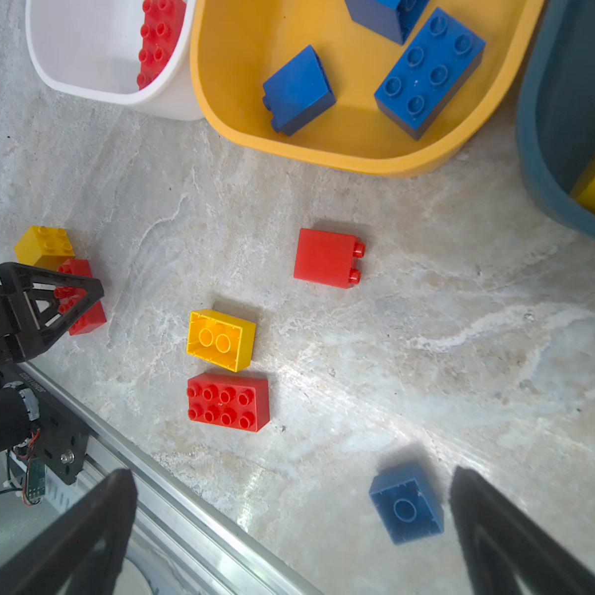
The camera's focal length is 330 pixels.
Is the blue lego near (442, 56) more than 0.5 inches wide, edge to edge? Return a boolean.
True
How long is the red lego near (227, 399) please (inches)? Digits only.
2.6
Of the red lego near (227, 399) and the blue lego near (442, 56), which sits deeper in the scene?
red lego
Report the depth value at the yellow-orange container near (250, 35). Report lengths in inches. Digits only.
8.3
